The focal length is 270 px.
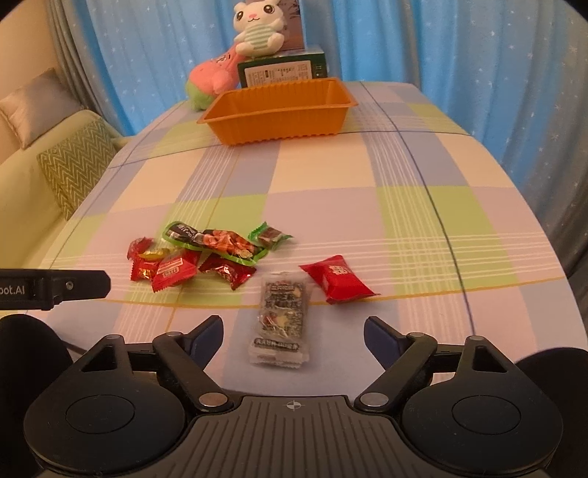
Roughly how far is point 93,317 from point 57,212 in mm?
1254

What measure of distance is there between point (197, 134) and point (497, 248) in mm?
604

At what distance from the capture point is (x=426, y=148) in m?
0.41

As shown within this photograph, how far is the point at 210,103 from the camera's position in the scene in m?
0.64

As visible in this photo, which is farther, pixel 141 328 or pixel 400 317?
pixel 141 328

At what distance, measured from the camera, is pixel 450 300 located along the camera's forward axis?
9.10 inches

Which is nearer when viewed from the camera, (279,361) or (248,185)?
(279,361)

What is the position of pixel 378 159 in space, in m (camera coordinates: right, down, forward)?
(0.134, -0.149, 0.399)

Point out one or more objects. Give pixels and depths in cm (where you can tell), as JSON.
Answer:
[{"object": "pink plush", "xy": [213, 77], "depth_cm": 58.8}, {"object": "red packet", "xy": [336, 279], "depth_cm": 23.1}, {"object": "green box", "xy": [280, 70], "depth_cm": 52.9}, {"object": "white bunny plush", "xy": [257, 29], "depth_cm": 47.8}, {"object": "dark clear packet", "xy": [280, 316]}]

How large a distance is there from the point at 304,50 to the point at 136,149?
19.23 inches

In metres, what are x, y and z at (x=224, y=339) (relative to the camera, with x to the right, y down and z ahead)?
(-0.063, 0.078, 0.238)

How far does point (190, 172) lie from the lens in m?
0.44

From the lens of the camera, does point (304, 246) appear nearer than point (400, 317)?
No

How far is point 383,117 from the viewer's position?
19.92 inches

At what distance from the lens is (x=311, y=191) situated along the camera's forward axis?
363mm

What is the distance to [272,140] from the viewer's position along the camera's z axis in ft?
1.56

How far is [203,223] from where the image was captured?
1.147ft

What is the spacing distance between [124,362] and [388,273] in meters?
0.25
